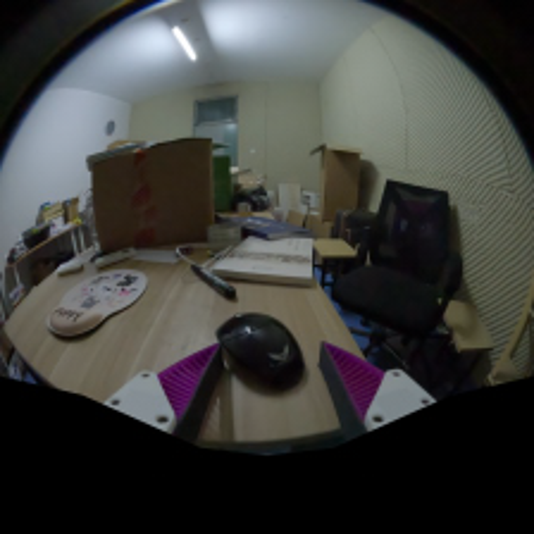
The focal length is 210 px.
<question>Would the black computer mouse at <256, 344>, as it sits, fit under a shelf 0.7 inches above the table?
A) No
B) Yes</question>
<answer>A)</answer>
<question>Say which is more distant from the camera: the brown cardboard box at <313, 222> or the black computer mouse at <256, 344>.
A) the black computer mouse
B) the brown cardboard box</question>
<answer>B)</answer>
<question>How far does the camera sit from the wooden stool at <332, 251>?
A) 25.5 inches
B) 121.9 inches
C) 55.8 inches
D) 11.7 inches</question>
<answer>C)</answer>
